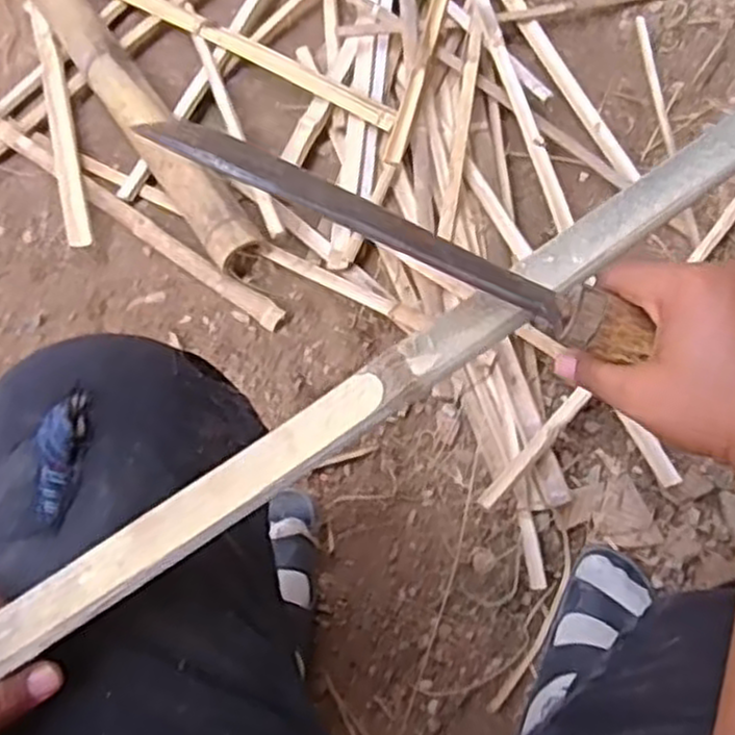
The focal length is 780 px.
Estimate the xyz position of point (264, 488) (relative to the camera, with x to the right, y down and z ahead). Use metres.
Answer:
(-0.048, 0.058, 0.394)

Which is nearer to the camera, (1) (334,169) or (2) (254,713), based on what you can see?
(2) (254,713)

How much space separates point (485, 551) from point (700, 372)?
52.0cm

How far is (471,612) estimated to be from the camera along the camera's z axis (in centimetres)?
79.3

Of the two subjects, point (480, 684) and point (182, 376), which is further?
point (480, 684)

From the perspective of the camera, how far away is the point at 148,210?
3.490 ft

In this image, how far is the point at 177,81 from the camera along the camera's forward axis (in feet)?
3.921

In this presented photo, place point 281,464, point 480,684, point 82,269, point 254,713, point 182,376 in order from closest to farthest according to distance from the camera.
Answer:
point 281,464
point 254,713
point 182,376
point 480,684
point 82,269

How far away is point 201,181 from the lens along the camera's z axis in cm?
99.5

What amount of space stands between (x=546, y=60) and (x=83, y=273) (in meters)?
0.724

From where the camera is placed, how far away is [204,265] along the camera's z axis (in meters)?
1.024

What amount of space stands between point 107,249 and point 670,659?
0.885m

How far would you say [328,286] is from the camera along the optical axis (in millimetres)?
985

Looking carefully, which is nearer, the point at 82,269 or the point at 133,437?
the point at 133,437

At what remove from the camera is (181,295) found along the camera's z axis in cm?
102.4

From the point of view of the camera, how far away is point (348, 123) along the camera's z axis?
109.0cm

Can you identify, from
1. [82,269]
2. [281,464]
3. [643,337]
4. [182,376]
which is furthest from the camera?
[82,269]

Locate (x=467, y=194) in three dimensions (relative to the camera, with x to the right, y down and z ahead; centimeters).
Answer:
(13.6, -23.0, 101.4)

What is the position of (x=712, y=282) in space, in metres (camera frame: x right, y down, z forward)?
(0.155, -0.038, 0.332)

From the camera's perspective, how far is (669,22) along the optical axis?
1170 millimetres

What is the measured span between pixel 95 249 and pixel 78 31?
1.217ft

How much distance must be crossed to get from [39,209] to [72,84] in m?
0.208

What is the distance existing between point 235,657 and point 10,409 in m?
0.189
